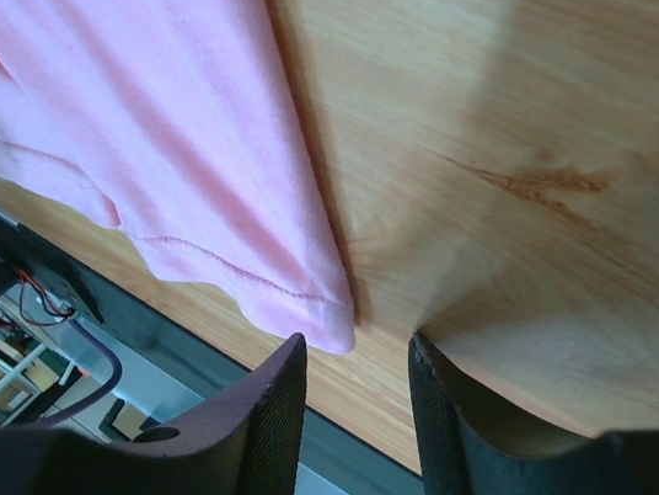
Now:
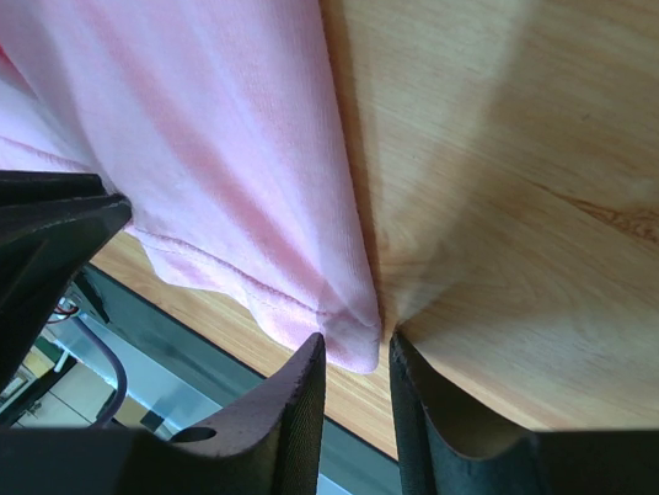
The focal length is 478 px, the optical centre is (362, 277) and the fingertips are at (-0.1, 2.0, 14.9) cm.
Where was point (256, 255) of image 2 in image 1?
[234, 241]
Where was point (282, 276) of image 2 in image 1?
[258, 259]
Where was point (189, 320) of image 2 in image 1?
[178, 317]
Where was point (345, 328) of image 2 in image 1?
[320, 309]
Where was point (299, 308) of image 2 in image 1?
[276, 291]
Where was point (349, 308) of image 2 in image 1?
[322, 288]
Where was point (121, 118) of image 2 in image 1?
[103, 116]
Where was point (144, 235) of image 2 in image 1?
[129, 229]
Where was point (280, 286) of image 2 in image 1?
[258, 270]
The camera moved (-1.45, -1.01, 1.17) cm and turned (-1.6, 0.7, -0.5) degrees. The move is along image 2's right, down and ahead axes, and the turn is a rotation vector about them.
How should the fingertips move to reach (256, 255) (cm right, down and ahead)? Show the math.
Same point in image 1: (234, 241)
Lens distortion: small
Corrected for the turn = (234, 241) rotated by (1.6, -0.7, 0.5) degrees = (228, 226)
Parallax in y = 226 - 255 = -29 px
Pixels from centre = 226 - 277 = -51 px
Depth = (focal length * move down - pixels from centre * move ahead) / parallax = (478 * (-1.01) - (-51) * 1.17) / (-29) = (-482.78 - (-59.67)) / (-29) = -423.11 / (-29) = 14.6 cm
Right of the camera = (x - centre x) * depth / focal length = (256 - 362) * 14.6 / 478 = -3.2 cm
Down from the camera = (y - centre y) * depth / focal length = (255 - 277) * 14.6 / 478 = -0.7 cm
Offset = (right, down, depth) - fingertips = (-3.2, -0.7, 14.6) - (-0.1, 2.0, 14.9) = (-3.1, -2.7, -0.3) cm
Is that point where the fingertips would close? no
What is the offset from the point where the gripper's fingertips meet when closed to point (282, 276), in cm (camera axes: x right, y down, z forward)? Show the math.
Same point in image 1: (258, 259)
Lens distortion: small
Corrected for the turn = (258, 259) rotated by (1.6, -0.7, 0.5) degrees = (252, 245)
Parallax in y = 245 - 276 = -31 px
Pixels from centre = 245 - 277 = -32 px
Depth = (focal length * move down - pixels from centre * move ahead) / parallax = (478 * (-1.01) - (-32) * 1.17) / (-31) = (-482.78 - (-37.44)) / (-31) = -445.34 / (-31) = 14.4 cm
Right of the camera = (x - centre x) * depth / focal length = (282 - 362) * 14.4 / 478 = -2.4 cm
Down from the camera = (y - centre y) * depth / focal length = (276 - 277) * 14.4 / 478 = 0.0 cm
Offset = (right, down, depth) - fingertips = (-2.4, 0.0, 14.4) - (-0.1, 2.0, 14.9) = (-2.3, -2.0, -0.5) cm
Is that point where the fingertips would close? maybe
